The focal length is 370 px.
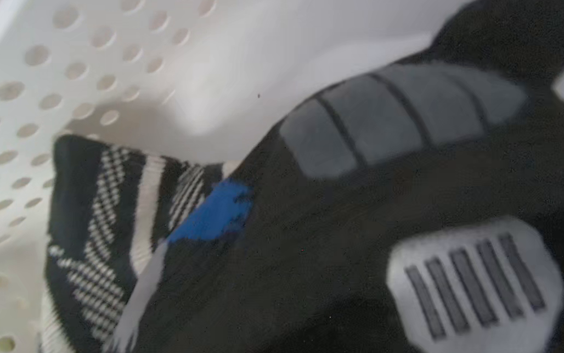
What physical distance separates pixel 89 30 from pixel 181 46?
0.046 m

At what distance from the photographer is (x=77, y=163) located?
0.141 metres

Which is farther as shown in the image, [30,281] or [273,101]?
[30,281]

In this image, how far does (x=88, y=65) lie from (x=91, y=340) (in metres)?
0.097

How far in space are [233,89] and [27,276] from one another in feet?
0.492

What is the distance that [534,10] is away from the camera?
0.125 m

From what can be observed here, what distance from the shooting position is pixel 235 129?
0.561 ft

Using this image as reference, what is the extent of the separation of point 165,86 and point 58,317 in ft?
0.343

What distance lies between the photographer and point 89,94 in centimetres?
15.3

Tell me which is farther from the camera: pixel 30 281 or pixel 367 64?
pixel 30 281

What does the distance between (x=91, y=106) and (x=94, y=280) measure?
69mm

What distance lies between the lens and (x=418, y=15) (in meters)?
0.155

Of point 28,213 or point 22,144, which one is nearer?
point 22,144

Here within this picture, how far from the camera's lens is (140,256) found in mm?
143

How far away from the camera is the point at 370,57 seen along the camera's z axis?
0.159 m

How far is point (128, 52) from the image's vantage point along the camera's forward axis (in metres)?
0.151

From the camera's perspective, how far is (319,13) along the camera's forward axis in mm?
162

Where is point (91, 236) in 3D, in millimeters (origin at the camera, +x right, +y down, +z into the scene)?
(-76, 22, 139)

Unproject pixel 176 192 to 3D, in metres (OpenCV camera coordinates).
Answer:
(-0.046, 0.007, 0.157)

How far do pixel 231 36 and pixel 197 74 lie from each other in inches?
0.86

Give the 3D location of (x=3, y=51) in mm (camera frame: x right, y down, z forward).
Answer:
(-84, -34, 112)
